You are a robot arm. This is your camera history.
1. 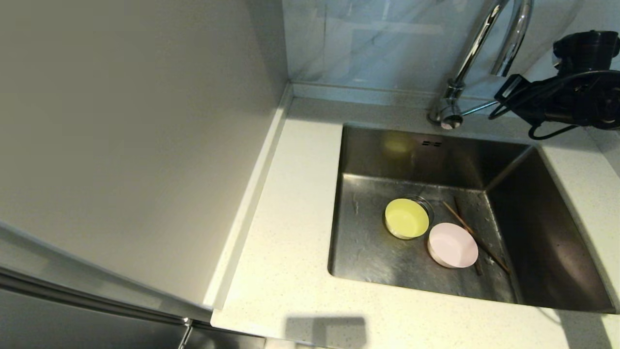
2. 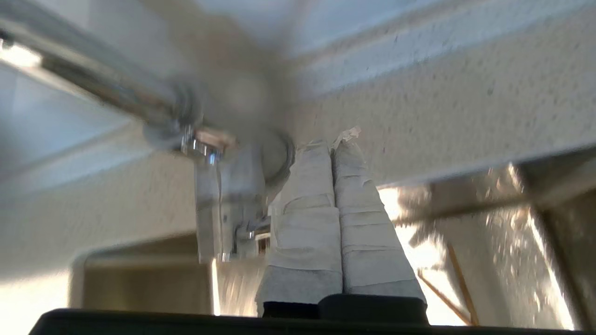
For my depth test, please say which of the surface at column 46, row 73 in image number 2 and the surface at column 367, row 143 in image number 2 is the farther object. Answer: surface at column 367, row 143 in image number 2
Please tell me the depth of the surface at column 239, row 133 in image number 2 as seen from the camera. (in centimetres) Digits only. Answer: 21.6
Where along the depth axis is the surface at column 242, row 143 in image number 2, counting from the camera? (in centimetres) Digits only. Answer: 21.8
